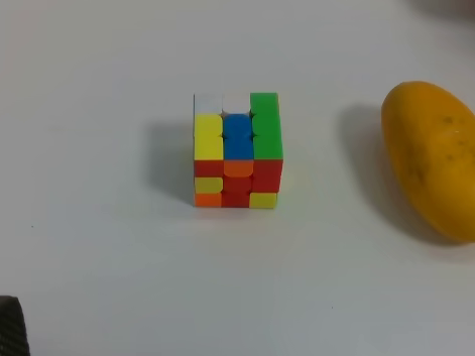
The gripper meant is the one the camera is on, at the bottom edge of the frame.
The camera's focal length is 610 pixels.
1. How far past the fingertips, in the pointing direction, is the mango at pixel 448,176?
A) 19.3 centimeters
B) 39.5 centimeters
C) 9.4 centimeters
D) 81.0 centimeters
A
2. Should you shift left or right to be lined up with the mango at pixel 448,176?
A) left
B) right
B
